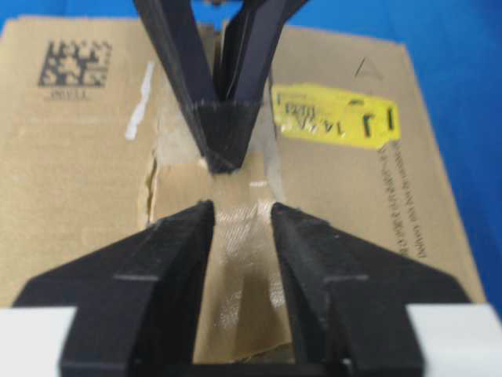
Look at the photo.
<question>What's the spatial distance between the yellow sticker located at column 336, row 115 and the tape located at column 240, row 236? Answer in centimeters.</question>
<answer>~8.1cm</answer>
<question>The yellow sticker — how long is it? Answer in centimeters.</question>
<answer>around 5.9cm</answer>
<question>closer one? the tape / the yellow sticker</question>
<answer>The closer one is the tape.</answer>
